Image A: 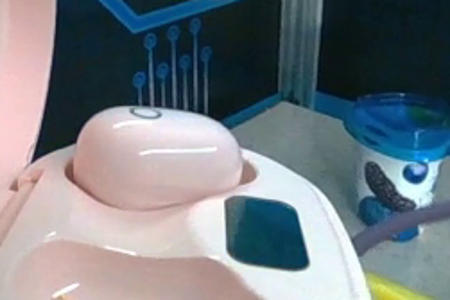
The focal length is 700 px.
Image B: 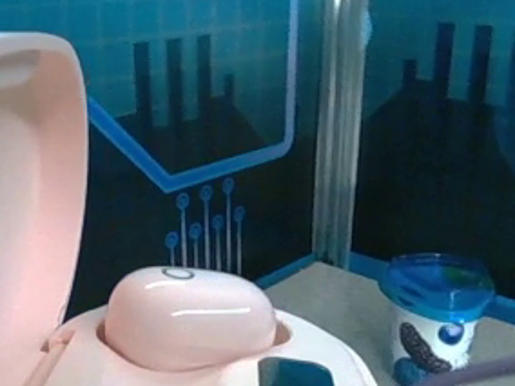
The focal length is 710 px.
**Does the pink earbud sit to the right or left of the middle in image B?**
left

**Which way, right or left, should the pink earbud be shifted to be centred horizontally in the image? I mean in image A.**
right

